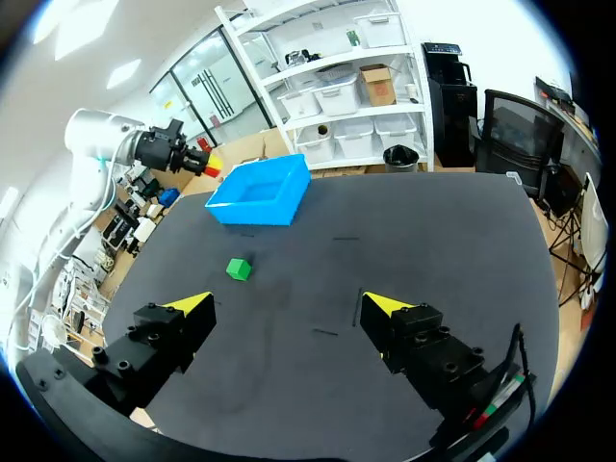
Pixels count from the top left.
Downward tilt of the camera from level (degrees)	45
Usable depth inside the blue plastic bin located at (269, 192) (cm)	7
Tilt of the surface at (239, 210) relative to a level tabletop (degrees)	87
